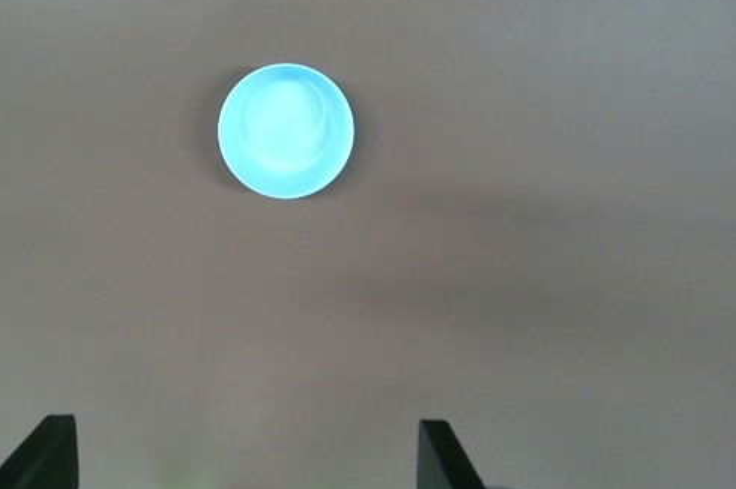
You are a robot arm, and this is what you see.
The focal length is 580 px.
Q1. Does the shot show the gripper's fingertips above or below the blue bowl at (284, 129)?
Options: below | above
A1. below

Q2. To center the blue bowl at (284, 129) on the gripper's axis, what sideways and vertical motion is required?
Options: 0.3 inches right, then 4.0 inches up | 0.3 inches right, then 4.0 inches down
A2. 0.3 inches right, then 4.0 inches up

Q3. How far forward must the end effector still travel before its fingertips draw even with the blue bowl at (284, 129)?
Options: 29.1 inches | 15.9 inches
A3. 15.9 inches

